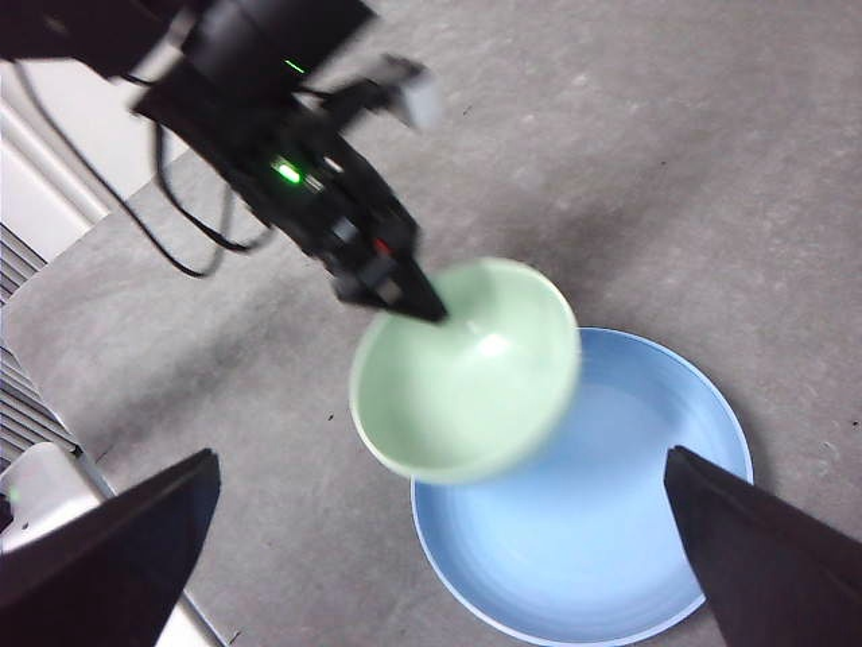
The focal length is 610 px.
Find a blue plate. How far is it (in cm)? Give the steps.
Position in the image: (560, 551)
Opposite edges: (477, 615), (720, 395)
Apparent span = √((720 - 477)² + (615 - 395)²) = 328 px
True span ≈ 19.0 cm
Depth = focal length · true span / apparent span = 610 · 19.0 / 328 = 35.3 cm
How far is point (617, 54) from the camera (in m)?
0.627
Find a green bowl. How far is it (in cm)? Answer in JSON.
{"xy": [455, 398], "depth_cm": 37.9}
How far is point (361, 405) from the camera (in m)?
0.358
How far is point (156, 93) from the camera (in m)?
0.277
